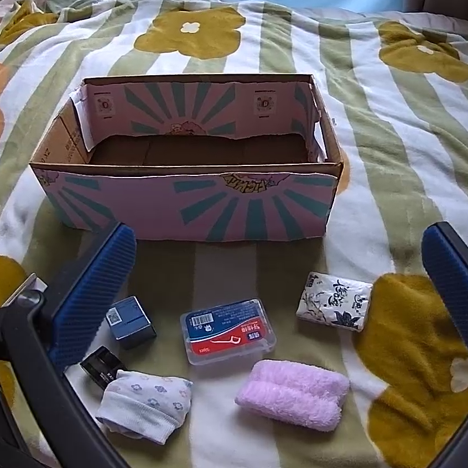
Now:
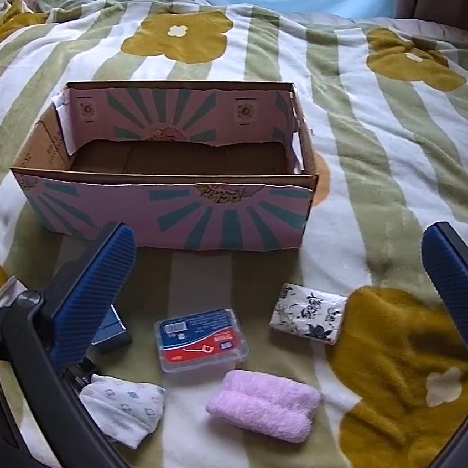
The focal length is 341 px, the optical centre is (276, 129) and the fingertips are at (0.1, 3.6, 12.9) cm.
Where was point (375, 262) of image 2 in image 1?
[398, 249]
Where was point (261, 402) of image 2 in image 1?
[291, 391]
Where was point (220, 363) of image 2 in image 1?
[248, 353]
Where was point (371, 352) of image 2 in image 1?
[397, 339]
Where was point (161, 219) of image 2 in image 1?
[184, 211]
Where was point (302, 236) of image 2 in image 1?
[325, 225]
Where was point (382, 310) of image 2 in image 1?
[406, 297]
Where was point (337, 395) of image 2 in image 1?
[365, 382]
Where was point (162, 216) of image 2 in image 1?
[186, 208]
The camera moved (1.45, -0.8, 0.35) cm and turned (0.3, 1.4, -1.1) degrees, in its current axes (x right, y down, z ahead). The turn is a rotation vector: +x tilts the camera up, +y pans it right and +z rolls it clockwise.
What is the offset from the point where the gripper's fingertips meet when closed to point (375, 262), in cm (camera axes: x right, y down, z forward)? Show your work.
Same point in image 1: (398, 249)
Lens distortion: too large to triangulate
Depth ≈ 32.6 cm
Right of the camera ≈ 10.3 cm
Down from the camera ≈ 13.9 cm
Offset = (right, down, depth) - fingertips = (10.3, 13.9, 32.6) - (0.1, 3.6, 12.9) = (10.2, 10.3, 19.7) cm
Between the fingers? no
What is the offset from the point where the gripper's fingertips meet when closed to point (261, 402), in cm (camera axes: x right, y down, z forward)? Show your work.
Same point in image 1: (291, 391)
Lens distortion: too large to triangulate
Depth ≈ 19.7 cm
Right of the camera ≈ -1.2 cm
Down from the camera ≈ 20.8 cm
Offset = (right, down, depth) - fingertips = (-1.2, 20.8, 19.7) - (0.1, 3.6, 12.9) = (-1.3, 17.2, 6.8) cm
Between the fingers? no
